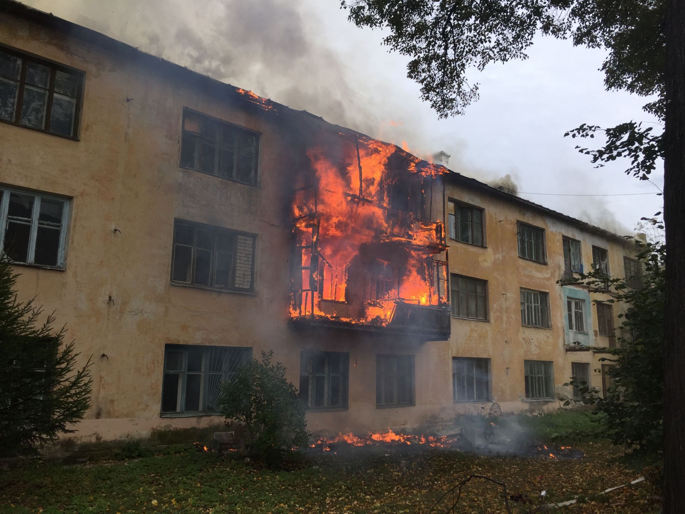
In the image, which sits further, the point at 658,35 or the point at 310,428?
the point at 310,428

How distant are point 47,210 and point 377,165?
976 centimetres

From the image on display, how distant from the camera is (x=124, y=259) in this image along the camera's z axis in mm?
11703

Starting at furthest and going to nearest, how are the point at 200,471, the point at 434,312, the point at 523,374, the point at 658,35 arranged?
1. the point at 523,374
2. the point at 434,312
3. the point at 200,471
4. the point at 658,35

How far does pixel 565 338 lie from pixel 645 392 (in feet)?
59.2

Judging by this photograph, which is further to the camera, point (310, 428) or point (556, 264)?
point (556, 264)

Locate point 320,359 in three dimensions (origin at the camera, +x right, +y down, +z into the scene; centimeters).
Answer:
(-65, 302, 1528)

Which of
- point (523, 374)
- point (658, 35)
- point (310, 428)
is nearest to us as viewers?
point (658, 35)

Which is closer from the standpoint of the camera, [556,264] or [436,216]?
[436,216]

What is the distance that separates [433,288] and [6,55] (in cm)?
1346

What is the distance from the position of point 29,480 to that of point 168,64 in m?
9.36

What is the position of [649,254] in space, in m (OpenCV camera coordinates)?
(4.76, -0.04, 8.05)

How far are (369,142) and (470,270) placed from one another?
6906 mm

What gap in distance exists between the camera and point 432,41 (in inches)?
400

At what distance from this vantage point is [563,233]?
2534 centimetres

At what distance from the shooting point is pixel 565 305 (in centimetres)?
2445

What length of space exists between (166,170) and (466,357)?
1269cm

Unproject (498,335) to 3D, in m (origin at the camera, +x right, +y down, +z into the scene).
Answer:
(6.19, 3.13, 20.69)

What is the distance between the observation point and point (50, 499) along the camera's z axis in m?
7.90

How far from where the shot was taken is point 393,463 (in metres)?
12.1

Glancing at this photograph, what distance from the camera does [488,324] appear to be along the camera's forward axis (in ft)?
66.9

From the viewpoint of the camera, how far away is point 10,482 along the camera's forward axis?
8.35 m

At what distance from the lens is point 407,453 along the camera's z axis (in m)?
13.4
